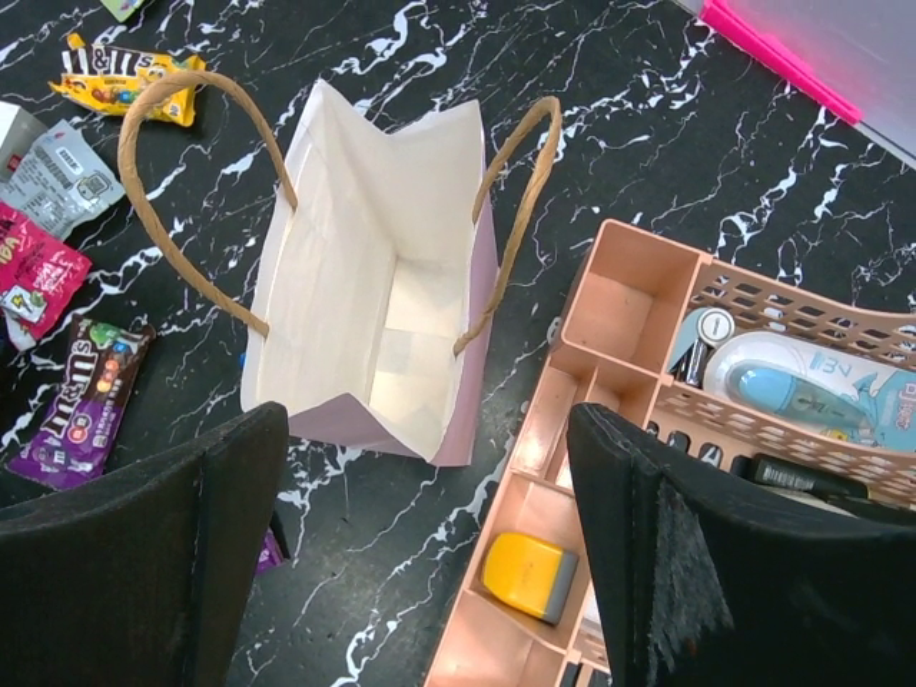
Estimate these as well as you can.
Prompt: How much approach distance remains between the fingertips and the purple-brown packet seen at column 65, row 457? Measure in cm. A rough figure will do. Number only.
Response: 11

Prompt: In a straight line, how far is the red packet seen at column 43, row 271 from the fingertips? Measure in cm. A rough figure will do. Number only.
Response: 42

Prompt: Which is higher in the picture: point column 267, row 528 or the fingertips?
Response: the fingertips

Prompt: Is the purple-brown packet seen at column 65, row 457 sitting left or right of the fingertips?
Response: left

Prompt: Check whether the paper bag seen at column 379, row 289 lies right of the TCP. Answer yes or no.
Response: no

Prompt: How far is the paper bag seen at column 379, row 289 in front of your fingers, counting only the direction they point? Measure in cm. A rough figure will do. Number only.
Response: 20

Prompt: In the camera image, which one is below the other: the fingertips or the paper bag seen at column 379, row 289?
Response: the fingertips

